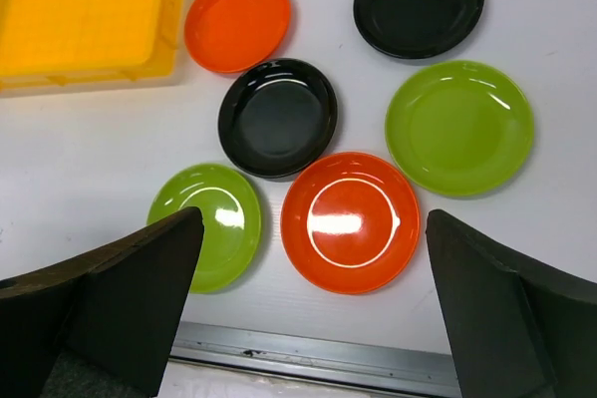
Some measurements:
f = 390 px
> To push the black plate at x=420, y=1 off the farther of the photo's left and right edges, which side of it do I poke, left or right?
right
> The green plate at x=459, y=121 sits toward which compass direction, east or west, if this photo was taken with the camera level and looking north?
east
